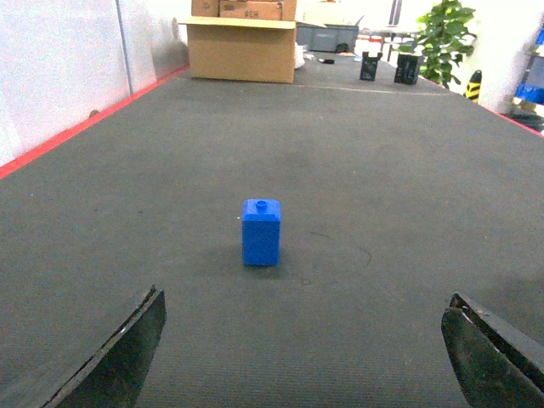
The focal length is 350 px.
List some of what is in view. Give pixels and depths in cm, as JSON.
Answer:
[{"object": "small bright blue plastic block", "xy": [261, 232], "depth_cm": 40.4}]

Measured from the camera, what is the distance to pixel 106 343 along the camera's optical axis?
7.5cm

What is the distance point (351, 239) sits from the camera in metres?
0.49

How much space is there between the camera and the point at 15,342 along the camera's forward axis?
0.32 m

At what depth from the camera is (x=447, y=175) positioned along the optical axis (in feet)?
2.33

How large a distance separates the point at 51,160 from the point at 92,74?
39.6 centimetres

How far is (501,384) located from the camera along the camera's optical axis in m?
0.08

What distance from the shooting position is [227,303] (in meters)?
0.37

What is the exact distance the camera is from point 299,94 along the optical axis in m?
1.32

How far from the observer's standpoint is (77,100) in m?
0.89

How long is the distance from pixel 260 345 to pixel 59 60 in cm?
84.6

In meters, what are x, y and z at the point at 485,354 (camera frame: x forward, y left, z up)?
(0.082, -0.050, -0.034)

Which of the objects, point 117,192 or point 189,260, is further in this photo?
point 117,192

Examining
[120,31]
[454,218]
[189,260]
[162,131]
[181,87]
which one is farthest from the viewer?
[181,87]

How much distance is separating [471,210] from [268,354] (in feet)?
1.47

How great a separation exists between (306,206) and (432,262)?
0.21m

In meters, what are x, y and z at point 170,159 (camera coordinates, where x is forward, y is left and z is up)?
(0.714, 0.225, 0.112)

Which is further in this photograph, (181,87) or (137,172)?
(181,87)
